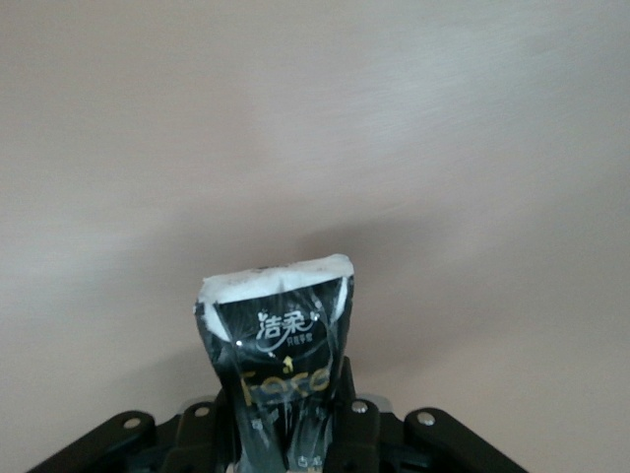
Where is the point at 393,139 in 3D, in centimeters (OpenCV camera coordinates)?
(3.4, -4.4, 17.1)

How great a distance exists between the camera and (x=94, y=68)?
0.166 metres

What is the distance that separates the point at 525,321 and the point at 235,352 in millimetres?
147

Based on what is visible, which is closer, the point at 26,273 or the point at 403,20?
the point at 403,20

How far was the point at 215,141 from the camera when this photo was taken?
0.173 meters

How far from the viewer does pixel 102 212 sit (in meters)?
0.178

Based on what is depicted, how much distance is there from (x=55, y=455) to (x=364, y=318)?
128 mm

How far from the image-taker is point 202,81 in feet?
0.549

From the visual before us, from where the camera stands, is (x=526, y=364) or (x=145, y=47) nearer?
(x=145, y=47)

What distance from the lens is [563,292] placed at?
0.591 feet

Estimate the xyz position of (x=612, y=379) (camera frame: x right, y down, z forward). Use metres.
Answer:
(0.145, 0.069, 0.185)

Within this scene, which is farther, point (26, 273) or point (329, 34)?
point (26, 273)

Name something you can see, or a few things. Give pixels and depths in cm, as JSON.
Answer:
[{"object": "black foil packet", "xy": [283, 369], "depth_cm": 10.2}]

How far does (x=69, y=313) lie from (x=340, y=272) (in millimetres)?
154

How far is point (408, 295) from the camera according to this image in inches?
7.21

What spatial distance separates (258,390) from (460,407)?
133mm

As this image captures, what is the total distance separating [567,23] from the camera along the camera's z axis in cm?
16.0

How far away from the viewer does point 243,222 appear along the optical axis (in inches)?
7.06
